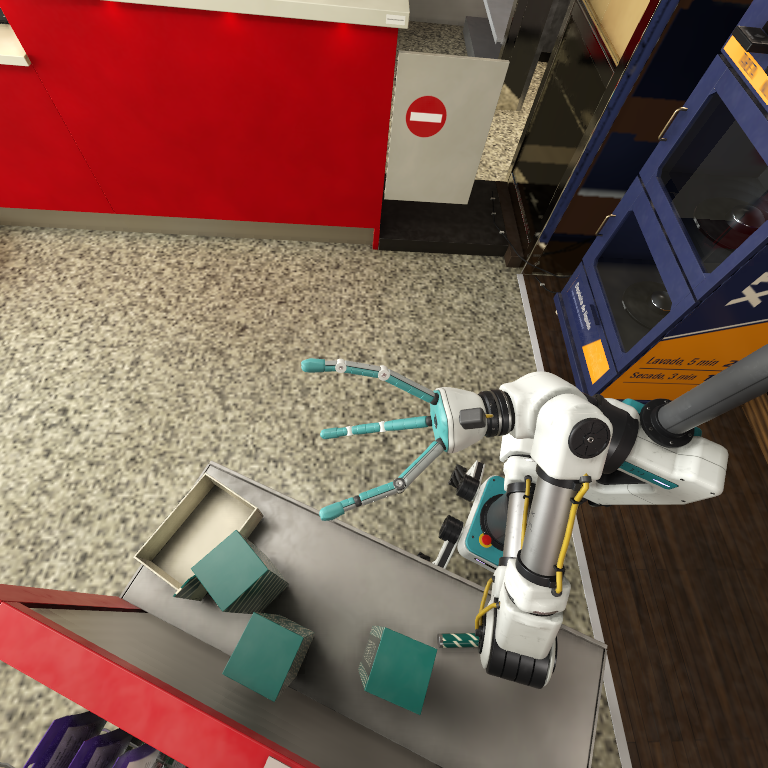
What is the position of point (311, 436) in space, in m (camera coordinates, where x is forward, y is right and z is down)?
(2.002, -0.335, 0.243)

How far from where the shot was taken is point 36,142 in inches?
78.68

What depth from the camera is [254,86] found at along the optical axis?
70.96 inches

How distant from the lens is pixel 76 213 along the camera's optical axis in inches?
94.24

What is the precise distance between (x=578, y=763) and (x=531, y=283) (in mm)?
2284

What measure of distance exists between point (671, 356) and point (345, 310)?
1536 mm

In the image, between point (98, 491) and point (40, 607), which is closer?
point (40, 607)

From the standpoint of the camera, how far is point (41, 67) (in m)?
1.730

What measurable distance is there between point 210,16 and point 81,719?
207.6 cm

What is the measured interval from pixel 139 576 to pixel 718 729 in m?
2.063

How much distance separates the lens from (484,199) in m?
2.767

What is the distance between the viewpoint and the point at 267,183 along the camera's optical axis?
86.67 inches

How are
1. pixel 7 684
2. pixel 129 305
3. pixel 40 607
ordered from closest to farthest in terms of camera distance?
pixel 40 607 → pixel 7 684 → pixel 129 305

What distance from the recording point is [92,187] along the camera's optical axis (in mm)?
2208

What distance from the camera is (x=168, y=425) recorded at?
1.970 m

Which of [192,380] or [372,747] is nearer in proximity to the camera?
[372,747]

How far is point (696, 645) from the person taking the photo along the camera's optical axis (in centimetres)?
171.5

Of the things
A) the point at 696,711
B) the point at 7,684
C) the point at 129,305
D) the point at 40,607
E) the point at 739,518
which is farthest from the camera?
the point at 129,305

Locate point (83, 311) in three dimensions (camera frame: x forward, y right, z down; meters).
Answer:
(2.224, -1.544, -0.373)

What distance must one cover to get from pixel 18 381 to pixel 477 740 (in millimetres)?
2335

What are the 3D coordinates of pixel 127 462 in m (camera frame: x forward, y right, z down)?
(1.874, -1.111, 0.340)

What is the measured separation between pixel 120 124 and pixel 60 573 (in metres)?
1.903

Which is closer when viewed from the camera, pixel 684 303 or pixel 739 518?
pixel 684 303
